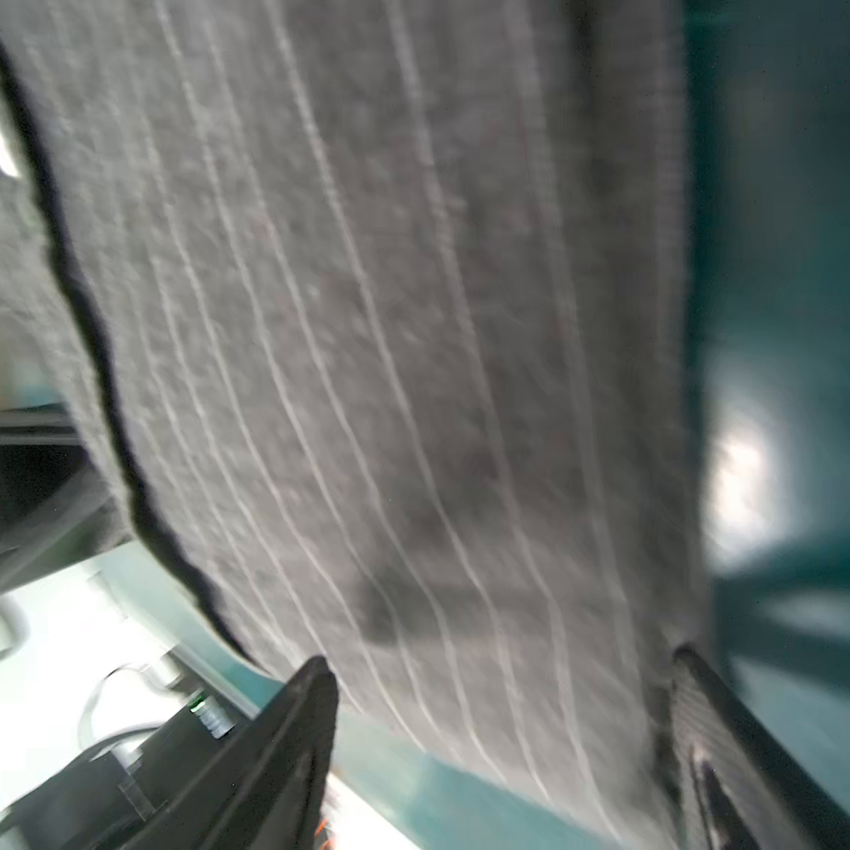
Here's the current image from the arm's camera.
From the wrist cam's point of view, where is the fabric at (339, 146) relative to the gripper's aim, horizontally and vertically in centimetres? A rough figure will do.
left 2 and up 9
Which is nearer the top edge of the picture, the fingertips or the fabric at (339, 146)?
the fabric at (339, 146)
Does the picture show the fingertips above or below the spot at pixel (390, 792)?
above
